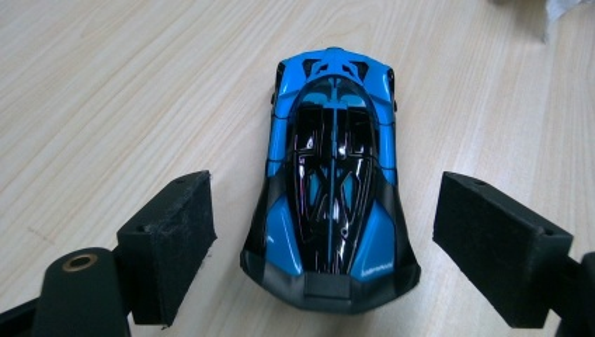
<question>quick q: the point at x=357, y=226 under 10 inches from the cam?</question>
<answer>yes</answer>
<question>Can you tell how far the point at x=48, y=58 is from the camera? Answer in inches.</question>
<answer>8.6 inches</answer>
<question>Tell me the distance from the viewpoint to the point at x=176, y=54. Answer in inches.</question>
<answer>8.4 inches</answer>
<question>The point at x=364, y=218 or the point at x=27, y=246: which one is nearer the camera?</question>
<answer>the point at x=364, y=218</answer>
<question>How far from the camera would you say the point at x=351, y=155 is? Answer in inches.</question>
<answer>5.4 inches</answer>
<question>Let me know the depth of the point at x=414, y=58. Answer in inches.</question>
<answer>8.1 inches</answer>
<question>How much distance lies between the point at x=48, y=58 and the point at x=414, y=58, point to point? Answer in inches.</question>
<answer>10.2 inches</answer>
